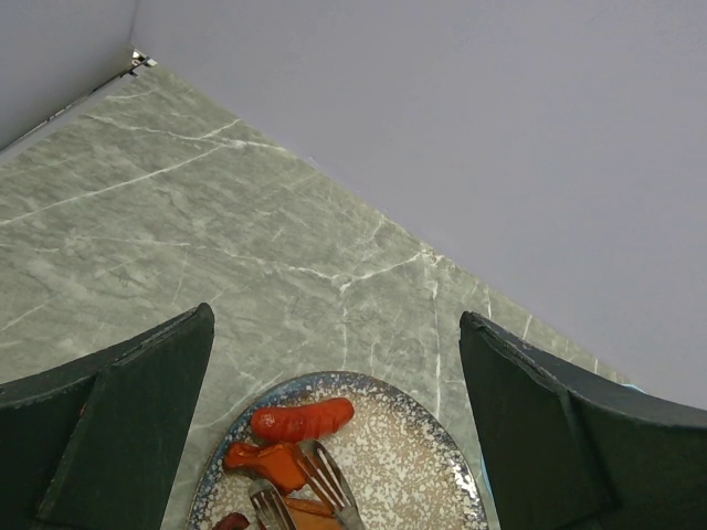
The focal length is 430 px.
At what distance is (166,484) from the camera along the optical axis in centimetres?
11.4

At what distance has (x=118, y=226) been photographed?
0.38 m

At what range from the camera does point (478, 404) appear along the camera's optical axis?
4.98 inches

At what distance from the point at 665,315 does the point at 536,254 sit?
0.21m

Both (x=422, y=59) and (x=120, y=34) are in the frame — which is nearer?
(x=422, y=59)

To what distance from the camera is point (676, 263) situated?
555 millimetres

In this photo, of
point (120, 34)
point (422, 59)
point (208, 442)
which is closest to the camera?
point (208, 442)

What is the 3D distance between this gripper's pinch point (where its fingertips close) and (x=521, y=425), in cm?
7.2

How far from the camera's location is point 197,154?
1.569 ft

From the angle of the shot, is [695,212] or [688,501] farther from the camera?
[695,212]

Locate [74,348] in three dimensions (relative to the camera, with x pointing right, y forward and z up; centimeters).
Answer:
(-20.5, 31.6, -5.9)

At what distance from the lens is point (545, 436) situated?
3.31 inches

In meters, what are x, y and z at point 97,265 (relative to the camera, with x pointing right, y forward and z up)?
(-0.211, 0.356, 0.002)

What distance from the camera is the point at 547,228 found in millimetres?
565

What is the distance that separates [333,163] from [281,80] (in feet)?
0.39

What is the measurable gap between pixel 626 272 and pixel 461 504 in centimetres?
38.9

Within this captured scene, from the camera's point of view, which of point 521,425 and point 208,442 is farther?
point 208,442

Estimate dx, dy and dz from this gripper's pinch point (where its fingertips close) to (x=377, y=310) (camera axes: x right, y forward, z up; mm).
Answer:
(35, 349, -32)

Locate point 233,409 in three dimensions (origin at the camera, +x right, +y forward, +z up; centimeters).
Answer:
(-9.7, 35.4, -11.6)

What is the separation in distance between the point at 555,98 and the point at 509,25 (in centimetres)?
9.1

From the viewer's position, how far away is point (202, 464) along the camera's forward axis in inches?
12.60

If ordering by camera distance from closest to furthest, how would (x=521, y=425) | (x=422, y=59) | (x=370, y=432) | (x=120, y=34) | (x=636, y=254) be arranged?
(x=521, y=425) < (x=370, y=432) < (x=422, y=59) < (x=120, y=34) < (x=636, y=254)

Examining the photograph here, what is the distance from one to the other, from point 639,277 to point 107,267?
2.086 feet

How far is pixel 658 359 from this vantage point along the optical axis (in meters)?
0.68

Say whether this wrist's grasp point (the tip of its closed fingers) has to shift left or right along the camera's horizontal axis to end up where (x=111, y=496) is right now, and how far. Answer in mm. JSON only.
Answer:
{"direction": "left", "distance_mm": 44}

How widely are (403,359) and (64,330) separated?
321 millimetres

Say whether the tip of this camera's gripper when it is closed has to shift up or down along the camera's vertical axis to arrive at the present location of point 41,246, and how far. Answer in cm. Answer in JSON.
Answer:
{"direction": "up", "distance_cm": 3.4}
